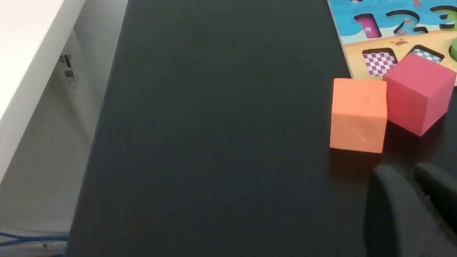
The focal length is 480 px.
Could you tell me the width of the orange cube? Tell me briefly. 3.5 centimeters
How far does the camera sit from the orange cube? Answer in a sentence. The orange cube sits about 33.0 centimeters away.
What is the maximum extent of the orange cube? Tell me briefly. Probably 5.2 centimeters.
